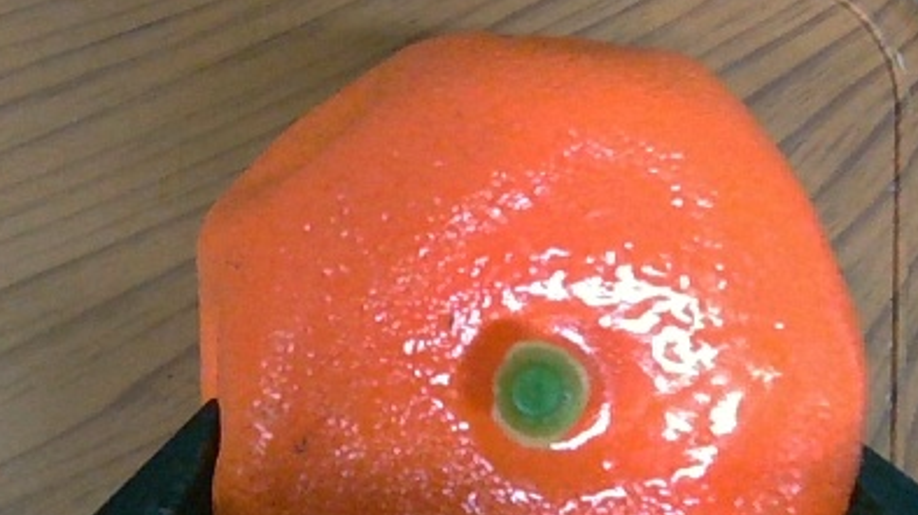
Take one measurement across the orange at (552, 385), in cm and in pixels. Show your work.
Real size ≈ 5.8 cm
Endpoints: (218, 399), (863, 373)
Size in pixels = √((863 - 218)² + (399 - 373)²) = 646 px
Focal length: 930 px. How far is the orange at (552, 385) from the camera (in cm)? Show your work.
Depth = focal length · real size / size in pixels = 930 · 5.8 / 646 = 8.3 cm
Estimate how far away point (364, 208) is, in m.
0.082
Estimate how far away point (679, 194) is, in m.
0.080
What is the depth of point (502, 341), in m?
0.079
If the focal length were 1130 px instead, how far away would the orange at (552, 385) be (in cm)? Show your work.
Depth = focal length · real size / size in pixels = 1130 · 5.8 / 646 = 10.1 cm
